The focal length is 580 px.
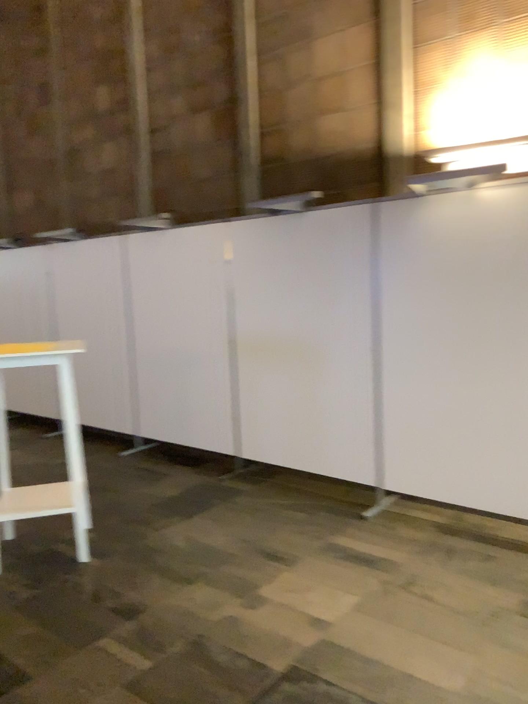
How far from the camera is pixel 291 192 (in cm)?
423

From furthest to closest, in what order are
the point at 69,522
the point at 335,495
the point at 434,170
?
the point at 335,495
the point at 69,522
the point at 434,170

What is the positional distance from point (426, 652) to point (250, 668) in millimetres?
702

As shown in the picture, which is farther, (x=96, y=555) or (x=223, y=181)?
(x=223, y=181)

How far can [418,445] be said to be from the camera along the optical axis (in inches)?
140

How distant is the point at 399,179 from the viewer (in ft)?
12.0

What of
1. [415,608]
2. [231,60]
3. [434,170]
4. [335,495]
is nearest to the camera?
[415,608]

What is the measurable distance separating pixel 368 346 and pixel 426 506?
1.09 meters

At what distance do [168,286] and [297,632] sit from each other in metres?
3.03

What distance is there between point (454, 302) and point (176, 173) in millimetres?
2728

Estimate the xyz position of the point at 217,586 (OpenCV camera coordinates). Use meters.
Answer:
(-0.24, 1.17, 2.88)

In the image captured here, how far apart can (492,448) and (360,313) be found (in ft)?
3.67

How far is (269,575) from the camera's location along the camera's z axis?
2.97m

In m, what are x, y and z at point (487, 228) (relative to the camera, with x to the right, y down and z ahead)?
(1.20, -0.66, 3.15)

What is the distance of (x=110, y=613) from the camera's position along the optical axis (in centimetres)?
268

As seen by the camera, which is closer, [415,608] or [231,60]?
[415,608]

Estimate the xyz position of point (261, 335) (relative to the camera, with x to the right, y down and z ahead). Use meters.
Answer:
(-0.03, -0.10, 4.24)

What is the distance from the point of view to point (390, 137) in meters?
3.68

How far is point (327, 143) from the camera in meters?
3.98

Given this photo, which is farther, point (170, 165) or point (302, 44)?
point (170, 165)

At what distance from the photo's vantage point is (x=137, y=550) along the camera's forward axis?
10.8ft

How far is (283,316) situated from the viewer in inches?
161

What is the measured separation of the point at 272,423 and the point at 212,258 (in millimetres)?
1336
